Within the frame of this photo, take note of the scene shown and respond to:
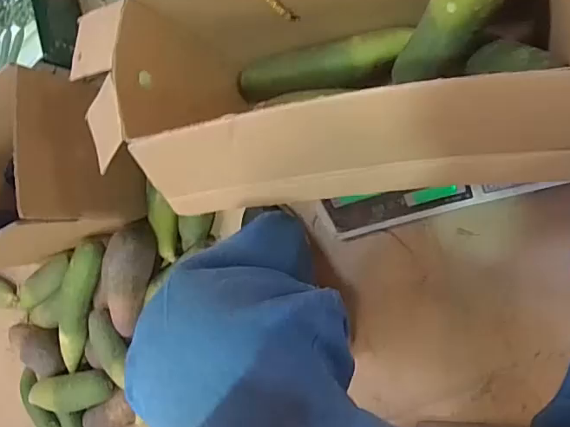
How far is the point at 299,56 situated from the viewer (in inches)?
23.29

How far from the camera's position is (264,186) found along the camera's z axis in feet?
1.42

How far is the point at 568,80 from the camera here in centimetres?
30.3

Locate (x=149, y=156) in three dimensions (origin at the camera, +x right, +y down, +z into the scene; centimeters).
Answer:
(-11.1, -4.8, 42.3)

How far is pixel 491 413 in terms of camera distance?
0.64 metres

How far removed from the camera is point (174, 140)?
0.41 metres

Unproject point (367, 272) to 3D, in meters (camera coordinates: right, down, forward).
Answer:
(0.111, 0.079, 0.710)

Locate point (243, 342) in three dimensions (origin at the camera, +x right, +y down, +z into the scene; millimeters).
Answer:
(-24, 67, 281)

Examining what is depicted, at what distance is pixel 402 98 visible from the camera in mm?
342

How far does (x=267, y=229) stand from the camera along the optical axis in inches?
20.14

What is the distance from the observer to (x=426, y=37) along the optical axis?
459mm

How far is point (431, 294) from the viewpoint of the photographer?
68.4 cm
